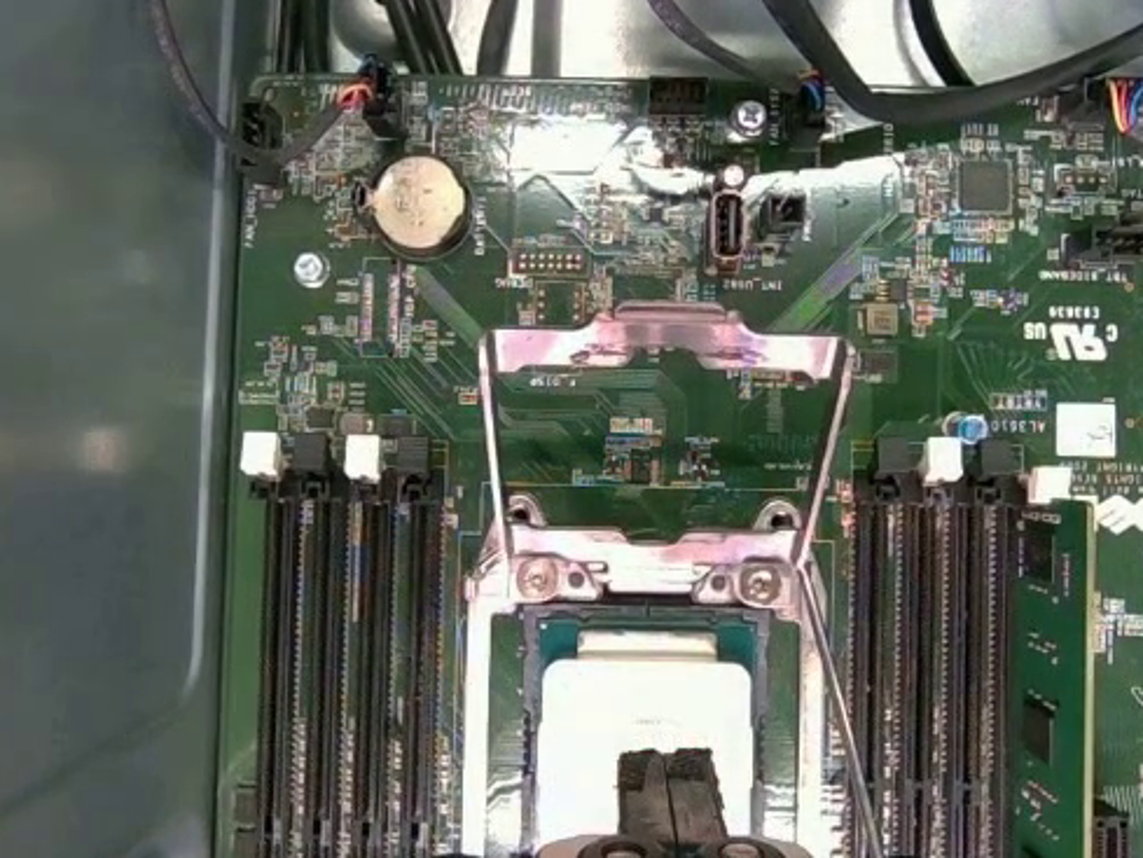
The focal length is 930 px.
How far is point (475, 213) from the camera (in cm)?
20.2
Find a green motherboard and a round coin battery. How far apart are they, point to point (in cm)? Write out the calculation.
Green motherboard: pixel (987, 302), depth: about 20.2 cm
Round coin battery: pixel (424, 204), depth: about 19.6 cm
Difference across the image: about 12.3 cm
Depth difference = 20.2 - 19.6 = 0.6 cm
Total distance = sqrt(difference across the image^2 + depth difference^2) = sqrt(12.3^2 + 0.6^2) = 12.3 cm
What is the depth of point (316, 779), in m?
0.194
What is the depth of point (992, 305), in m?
0.202
